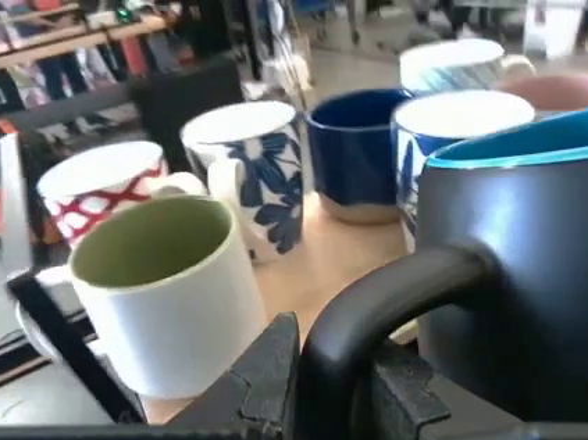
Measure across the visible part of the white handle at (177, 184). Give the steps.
Actual size ≈ 3.4 cm
Edges: (149, 186), (202, 183)
Size in the image = sqrt((202 - 149)^2 + (186 - 183)^2) = 53 px
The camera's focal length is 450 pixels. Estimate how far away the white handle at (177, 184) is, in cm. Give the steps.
Distance from the camera = focal length * actual size / size in the image = 450 * 3.4 / 53 = 28.9 cm
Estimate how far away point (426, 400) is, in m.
0.064
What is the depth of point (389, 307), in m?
0.082
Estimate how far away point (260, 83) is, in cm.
313.8
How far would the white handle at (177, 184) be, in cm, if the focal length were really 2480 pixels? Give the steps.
Distance from the camera = focal length * actual size / size in the image = 2480 * 3.4 / 53 = 159.1 cm
